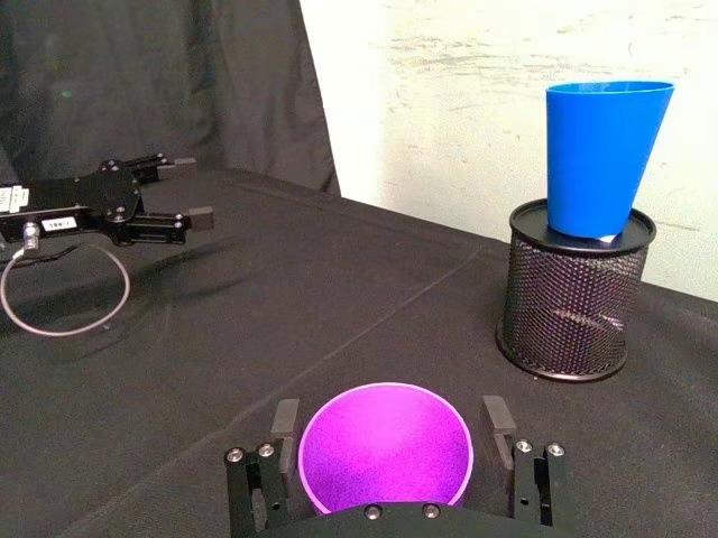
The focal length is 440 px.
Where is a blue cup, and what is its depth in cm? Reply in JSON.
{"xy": [604, 123], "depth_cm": 22.4}
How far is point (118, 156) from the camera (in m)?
0.755
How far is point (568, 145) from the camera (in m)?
0.241
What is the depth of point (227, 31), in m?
0.800
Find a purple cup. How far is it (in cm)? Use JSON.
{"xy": [385, 442], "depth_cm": 17.6}
